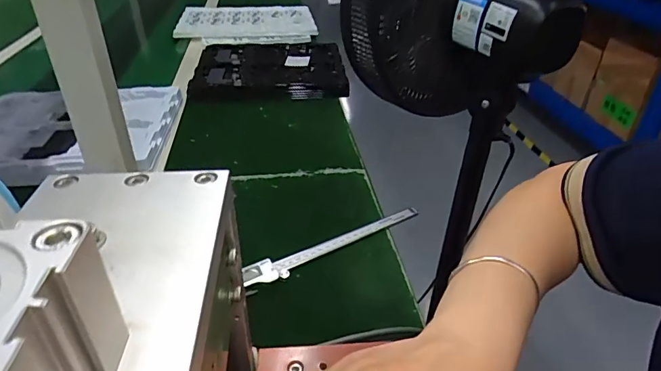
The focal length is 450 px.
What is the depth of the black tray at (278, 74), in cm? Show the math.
Edges: (189, 81), (348, 81)
Physical span ≈ 36.4 cm
Apparent span = 348 − 189 = 159 px
Depth = focal length × physical span / apparent span = 450 × 36.4 / 159 = 103.0 cm
